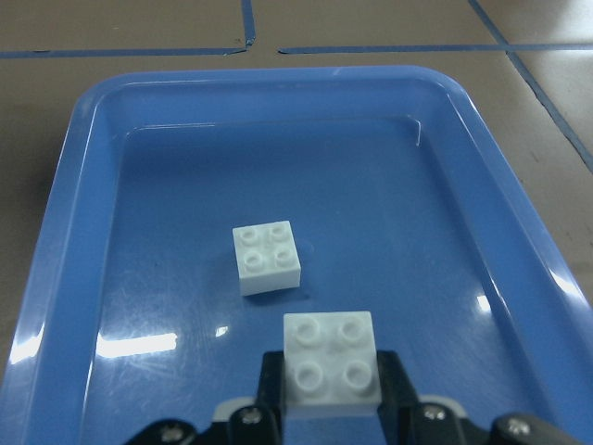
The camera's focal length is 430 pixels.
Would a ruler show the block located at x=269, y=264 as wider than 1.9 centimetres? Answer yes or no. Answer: yes
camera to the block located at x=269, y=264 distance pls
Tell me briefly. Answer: Close to 22 centimetres.
